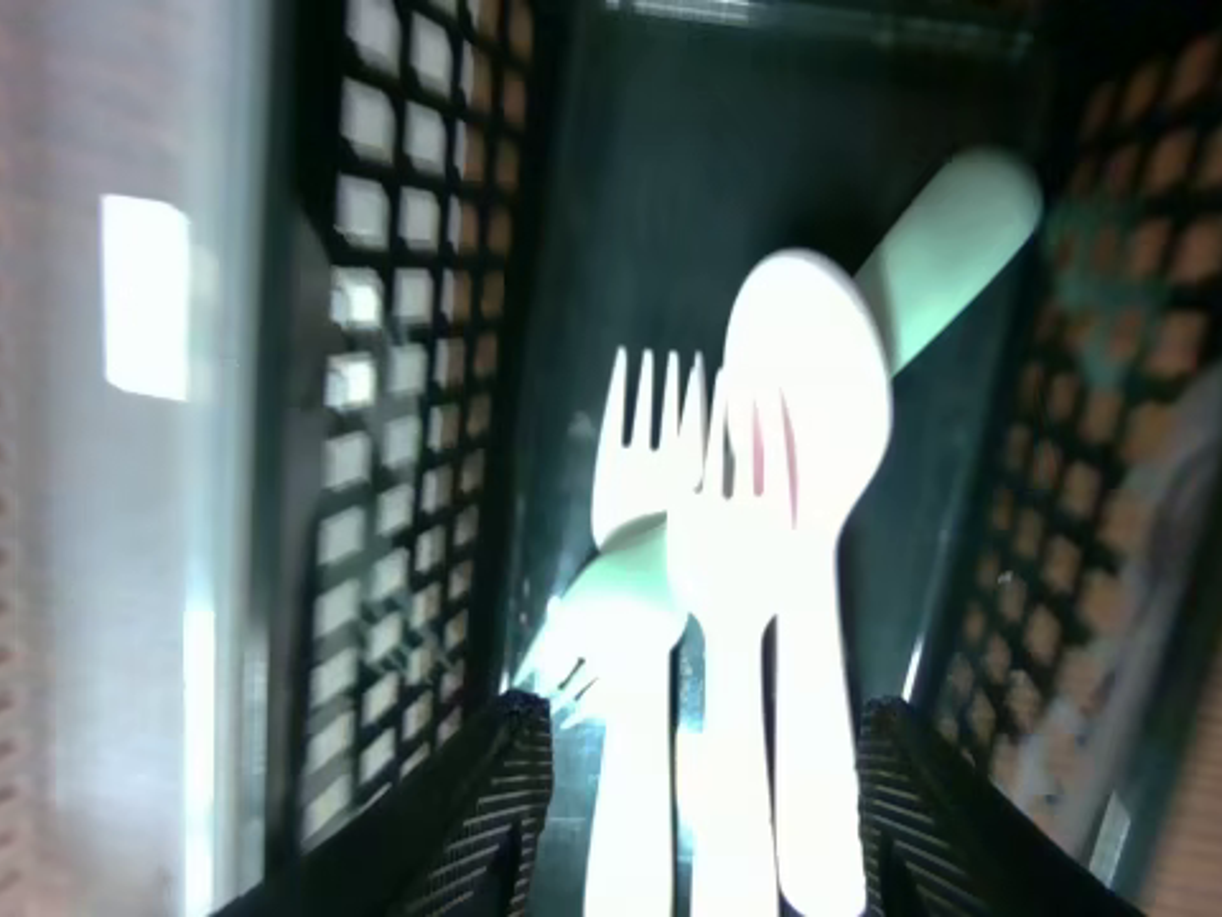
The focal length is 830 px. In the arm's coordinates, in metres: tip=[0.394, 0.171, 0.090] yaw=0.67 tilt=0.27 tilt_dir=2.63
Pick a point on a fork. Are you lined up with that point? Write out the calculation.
Fork: pixel (721, 602)
Where the gripper would land: (738, 568)
Offset right in the image ≈ -0.003 m
Offset up in the image ≈ -0.007 m
Image right, in the arm's axes = (cos(yaw), sin(yaw)) = (cos(0.67), sin(0.67)) = (0.784, 0.621)
Image up, in the arm's axes = (-sin(yaw), cos(yaw)) = (-0.621, 0.784)
Move = offset right × image right + offset up × image up = -0.003 × (0.784, 0.621) + (-0.007) × (-0.621, 0.784) = (0.002, -0.007) m
Goal = tip + move = (0.394, 0.171) + (0.002, -0.007) = (0.396, 0.164) m
Length of the move = √(0.002² + (-0.007)²) = 0.007 m
Lined up (within 0.02 m)? 0.007 < 0.02, so yes
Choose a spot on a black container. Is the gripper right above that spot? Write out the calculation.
Black container: pixel (596, 149)
Where the gripper would land: (738, 568)
Offset right in the image ≈ -0.032 m
Offset up in the image ≈ 0.082 m
Image right, in the arm's axes = (cos(yaw), sin(yaw)) = (cos(0.67), sin(0.67)) = (0.784, 0.621)
Image up, in the arm's axes = (-sin(yaw), cos(yaw)) = (-0.621, 0.784)
Move = offset right × image right + offset up × image up = -0.032 × (0.784, 0.621) + 0.082 × (-0.621, 0.784) = (-0.076, 0.044) m
Goal = tip + move = (0.394, 0.171) + (-0.076, 0.044) = (0.318, 0.215) m
Length of the move = √((-0.076)² + 0.044²) = 0.088 m
Lined up (within 0.02 m)? 0.088 ≥ 0.02, so no
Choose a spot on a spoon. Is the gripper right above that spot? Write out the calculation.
Spoon: pixel (800, 340)
Where the gripper would land: (738, 568)
Offset right in the image ≈ 0.011 m
Offset up in the image ≈ 0.045 m
Image right, in the arm's axes = (cos(yaw), sin(yaw)) = (cos(0.67), sin(0.67)) = (0.784, 0.621)
Image up, in the arm's axes = (-sin(yaw), cos(yaw)) = (-0.621, 0.784)
Move = offset right × image right + offset up × image up = 0.011 × (0.784, 0.621) + 0.045 × (-0.621, 0.784) = (-0.019, 0.042) m
Goal = tip + move = (0.394, 0.171) + (-0.019, 0.042) = (0.375, 0.213) m
Length of the move = √((-0.019)² + 0.042²) = 0.046 m
Lined up (within 0.02 m)? 0.046 ≥ 0.02, so no
